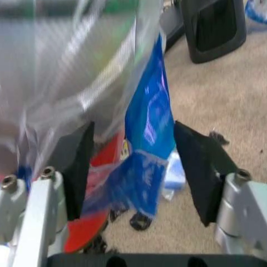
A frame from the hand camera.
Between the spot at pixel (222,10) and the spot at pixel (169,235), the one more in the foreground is the spot at pixel (169,235).
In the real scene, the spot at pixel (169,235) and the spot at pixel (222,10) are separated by 66.2 cm, point to point.
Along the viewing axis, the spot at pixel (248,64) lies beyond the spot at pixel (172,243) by 27.6 cm.
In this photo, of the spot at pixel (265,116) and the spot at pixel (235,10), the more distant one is the spot at pixel (235,10).
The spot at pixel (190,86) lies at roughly 75.4 cm from the camera.
